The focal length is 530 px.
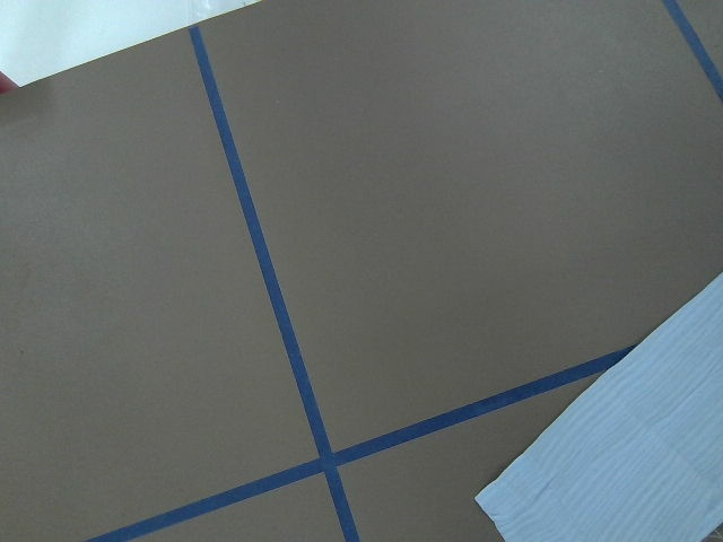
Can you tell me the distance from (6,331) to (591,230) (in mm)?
476

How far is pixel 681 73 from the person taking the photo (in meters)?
0.434

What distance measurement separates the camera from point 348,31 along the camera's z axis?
465mm

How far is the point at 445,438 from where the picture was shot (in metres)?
0.385

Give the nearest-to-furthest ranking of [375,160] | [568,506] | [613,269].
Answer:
[568,506]
[613,269]
[375,160]

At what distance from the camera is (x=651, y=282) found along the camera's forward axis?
1.306 ft

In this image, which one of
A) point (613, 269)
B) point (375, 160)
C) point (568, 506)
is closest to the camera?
point (568, 506)

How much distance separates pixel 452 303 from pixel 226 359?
181 millimetres

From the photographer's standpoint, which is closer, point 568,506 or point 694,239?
point 568,506

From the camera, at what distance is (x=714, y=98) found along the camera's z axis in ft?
1.401

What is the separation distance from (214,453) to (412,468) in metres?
0.149

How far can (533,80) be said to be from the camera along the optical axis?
0.442 meters

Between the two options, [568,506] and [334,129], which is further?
[334,129]

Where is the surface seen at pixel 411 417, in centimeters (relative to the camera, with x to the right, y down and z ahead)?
(3.7, 10.6, 39.0)

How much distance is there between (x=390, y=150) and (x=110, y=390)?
11.60 inches

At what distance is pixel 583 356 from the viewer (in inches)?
15.36

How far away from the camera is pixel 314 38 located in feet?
1.529

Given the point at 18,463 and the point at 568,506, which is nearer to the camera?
the point at 568,506

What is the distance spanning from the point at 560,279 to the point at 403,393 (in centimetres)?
14.9

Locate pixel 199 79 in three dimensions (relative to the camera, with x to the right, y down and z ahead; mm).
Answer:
(-144, -173, 466)

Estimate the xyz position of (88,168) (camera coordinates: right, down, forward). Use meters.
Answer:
(-0.236, -0.091, 0.454)

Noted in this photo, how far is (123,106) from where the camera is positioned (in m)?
0.465

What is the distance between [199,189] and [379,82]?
0.178 meters
